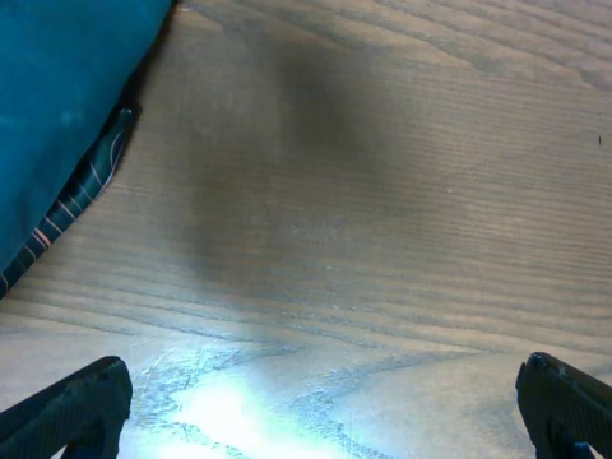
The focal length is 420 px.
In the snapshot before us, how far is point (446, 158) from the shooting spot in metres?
0.258

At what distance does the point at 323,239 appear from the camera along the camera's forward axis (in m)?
0.244

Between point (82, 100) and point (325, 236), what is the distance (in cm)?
13.9

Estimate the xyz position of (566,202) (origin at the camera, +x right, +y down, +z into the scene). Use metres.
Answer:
(0.172, -0.018, 0.264)

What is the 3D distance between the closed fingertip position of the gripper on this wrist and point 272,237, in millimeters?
150

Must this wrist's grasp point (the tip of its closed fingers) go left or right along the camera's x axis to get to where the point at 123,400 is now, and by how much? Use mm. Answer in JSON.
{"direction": "left", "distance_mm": 45}

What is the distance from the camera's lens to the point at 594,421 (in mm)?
68

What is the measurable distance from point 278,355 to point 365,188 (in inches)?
4.32

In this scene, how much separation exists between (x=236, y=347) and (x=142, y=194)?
10.0 cm

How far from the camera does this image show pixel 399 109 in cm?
25.7

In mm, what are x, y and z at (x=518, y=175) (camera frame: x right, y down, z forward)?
(138, -35, 262)

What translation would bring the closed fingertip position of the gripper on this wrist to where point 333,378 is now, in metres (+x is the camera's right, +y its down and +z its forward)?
(0.012, 0.051, 0.141)

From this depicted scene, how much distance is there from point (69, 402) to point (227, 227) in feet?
0.544

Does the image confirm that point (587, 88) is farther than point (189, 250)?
Yes

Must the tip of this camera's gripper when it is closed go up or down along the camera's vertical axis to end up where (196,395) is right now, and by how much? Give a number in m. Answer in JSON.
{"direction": "down", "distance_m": 0.057}

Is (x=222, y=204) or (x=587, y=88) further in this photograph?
(x=587, y=88)

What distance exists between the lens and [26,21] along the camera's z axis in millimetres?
171

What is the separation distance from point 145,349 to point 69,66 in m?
0.143

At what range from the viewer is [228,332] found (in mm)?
232

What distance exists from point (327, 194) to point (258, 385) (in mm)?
116

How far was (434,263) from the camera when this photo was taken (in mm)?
250

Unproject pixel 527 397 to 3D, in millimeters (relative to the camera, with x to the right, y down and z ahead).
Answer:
(50, 38, 91)

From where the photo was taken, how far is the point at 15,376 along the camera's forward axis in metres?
0.218

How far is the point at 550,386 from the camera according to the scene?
81mm
